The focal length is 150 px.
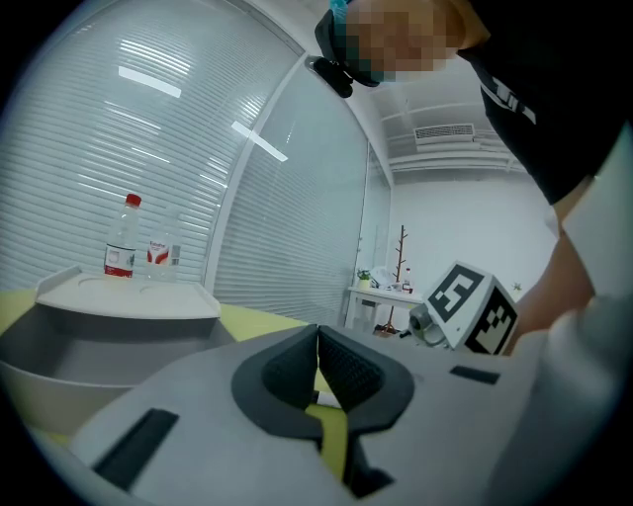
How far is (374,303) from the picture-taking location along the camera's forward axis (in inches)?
45.30

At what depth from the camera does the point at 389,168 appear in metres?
2.24

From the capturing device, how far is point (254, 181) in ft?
1.86

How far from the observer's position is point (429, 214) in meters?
2.16

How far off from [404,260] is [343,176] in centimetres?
180.7

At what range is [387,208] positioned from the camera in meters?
2.19

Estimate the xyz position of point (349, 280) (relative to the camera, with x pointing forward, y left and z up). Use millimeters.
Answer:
(1293, -288, -253)

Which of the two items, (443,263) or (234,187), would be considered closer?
(234,187)

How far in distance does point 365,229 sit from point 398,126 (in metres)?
2.29

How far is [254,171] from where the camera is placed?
560 mm

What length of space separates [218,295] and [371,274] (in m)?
1.40

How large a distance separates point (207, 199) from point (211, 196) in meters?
0.02

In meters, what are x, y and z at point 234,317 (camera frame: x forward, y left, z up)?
(0.346, 0.217, -0.174)

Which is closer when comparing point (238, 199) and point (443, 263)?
point (238, 199)

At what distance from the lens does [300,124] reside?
27.97 inches

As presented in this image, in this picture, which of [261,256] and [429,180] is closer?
[261,256]

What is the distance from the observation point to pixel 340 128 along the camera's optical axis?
3.385ft

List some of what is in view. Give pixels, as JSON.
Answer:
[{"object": "red-capped bottle", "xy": [119, 236]}]
